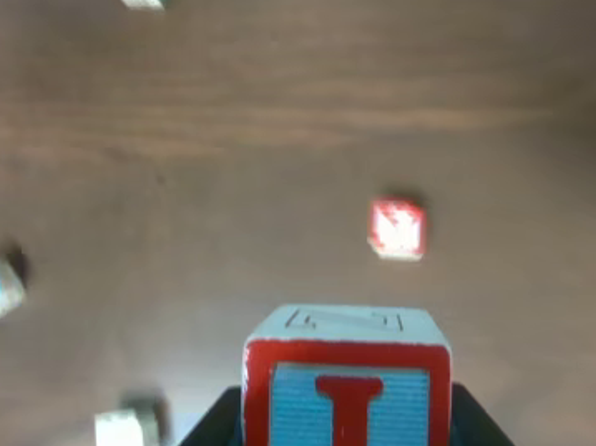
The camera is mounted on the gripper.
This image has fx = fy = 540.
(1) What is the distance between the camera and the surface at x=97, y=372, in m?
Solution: 0.402 meters
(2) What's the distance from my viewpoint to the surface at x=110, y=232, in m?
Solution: 0.421 meters
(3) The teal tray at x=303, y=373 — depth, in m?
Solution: I don't see the teal tray anywhere in the frame.
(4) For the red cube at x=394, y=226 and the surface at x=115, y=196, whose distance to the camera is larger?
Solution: the surface at x=115, y=196
